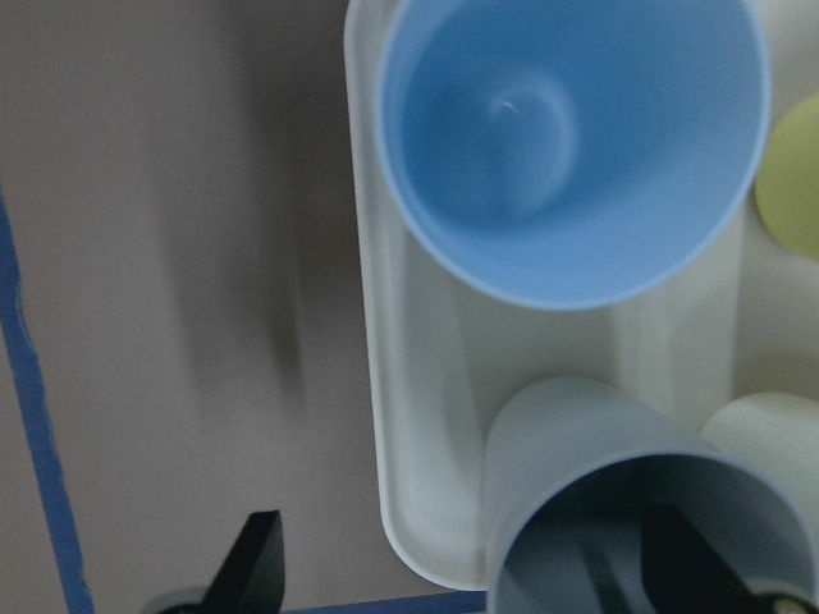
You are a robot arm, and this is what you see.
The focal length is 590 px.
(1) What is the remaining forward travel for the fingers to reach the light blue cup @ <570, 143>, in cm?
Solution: Around 3.3 cm forward.
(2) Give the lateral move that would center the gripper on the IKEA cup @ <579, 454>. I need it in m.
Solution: Something like 0.031 m to the right.
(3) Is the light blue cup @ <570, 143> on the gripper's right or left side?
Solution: Right, as far as I can tell.
